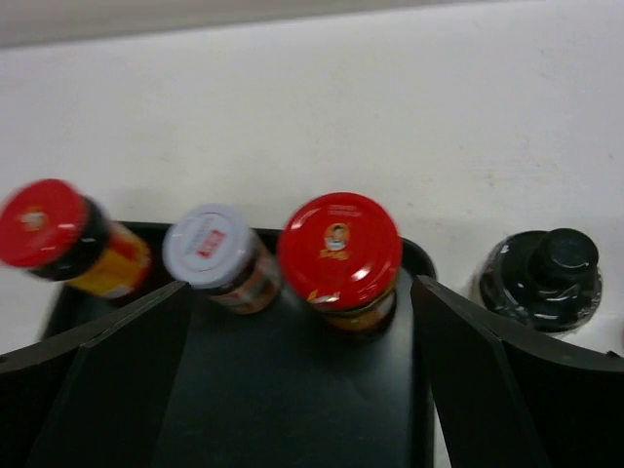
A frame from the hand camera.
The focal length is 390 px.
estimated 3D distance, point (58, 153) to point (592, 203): 56.8 centimeters
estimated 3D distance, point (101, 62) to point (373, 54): 36.4 centimeters
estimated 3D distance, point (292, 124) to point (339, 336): 23.1 centimeters
